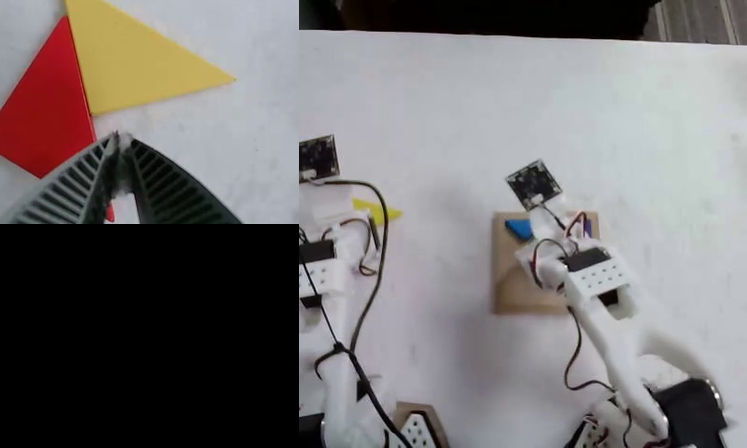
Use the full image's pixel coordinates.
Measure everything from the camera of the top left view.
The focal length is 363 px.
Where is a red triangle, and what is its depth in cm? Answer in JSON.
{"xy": [40, 109], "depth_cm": 15.9}
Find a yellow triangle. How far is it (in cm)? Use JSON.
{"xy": [128, 60], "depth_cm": 15.6}
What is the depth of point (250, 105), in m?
0.159
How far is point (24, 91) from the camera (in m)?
0.160
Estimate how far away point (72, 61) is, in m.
0.160
